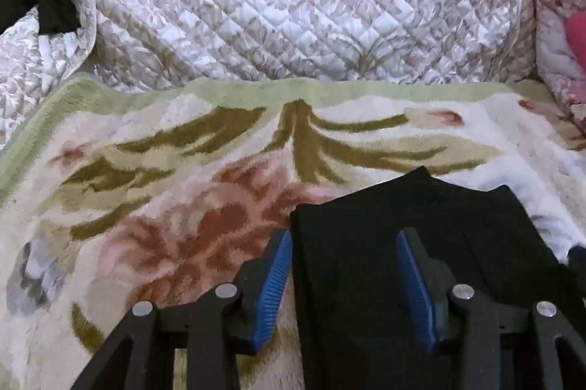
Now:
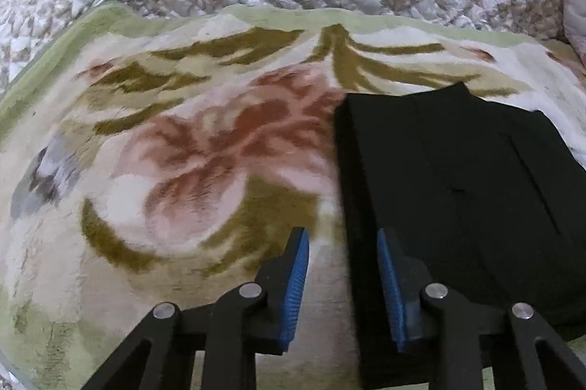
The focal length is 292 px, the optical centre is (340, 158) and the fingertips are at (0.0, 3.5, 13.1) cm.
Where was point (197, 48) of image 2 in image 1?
[160, 137]
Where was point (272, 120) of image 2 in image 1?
[231, 229]
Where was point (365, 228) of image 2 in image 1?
[315, 337]
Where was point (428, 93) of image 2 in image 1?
[387, 183]
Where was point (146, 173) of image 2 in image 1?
[123, 277]
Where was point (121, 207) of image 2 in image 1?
[105, 310]
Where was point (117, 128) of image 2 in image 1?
[92, 232]
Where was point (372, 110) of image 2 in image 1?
[321, 220]
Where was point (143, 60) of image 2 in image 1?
[109, 154]
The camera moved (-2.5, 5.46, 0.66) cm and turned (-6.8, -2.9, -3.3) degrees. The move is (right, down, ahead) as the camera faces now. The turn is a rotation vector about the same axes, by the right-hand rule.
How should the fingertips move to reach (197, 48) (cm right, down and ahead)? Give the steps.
In image 1: (160, 137)
Lens distortion: too large to triangulate
Estimated depth ≈ 27.6 cm
Right of the camera ≈ -15.8 cm
Down from the camera ≈ -12.1 cm
From the fingertips = (right, down, depth) - fingertips = (-15.8, -12.1, 27.6) - (0.0, 3.5, 13.1) = (-15.8, -15.6, 14.5) cm
Between the fingers? no
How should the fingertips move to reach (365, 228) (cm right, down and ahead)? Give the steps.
In image 1: (315, 337)
Lens distortion: too large to triangulate
Estimated depth ≈ 14.9 cm
Right of the camera = (x - centre x) × depth / focal length = (365 - 340) × 14.9 / 292 = 1.3 cm
Down from the camera = (y - centre y) × depth / focal length = (228 - 158) × 14.9 / 292 = 3.6 cm
From the fingertips = (right, down, depth) - fingertips = (1.3, 3.6, 14.9) - (0.0, 3.5, 13.1) = (1.3, 0.1, 1.8) cm
Between the fingers? no
